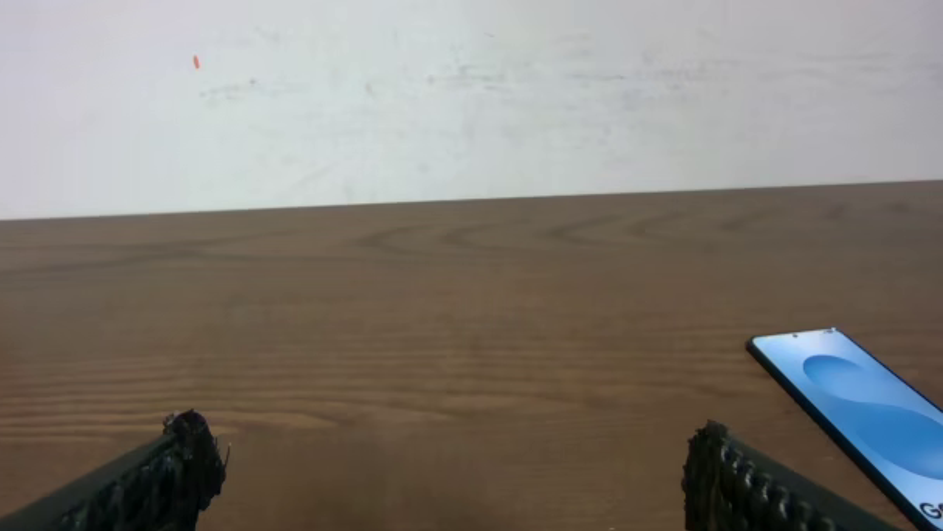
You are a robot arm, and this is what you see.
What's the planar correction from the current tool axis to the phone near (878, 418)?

Shift 0.256 meters right and 0.134 meters down.

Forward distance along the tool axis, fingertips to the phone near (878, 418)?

Roughly 0.161 meters.

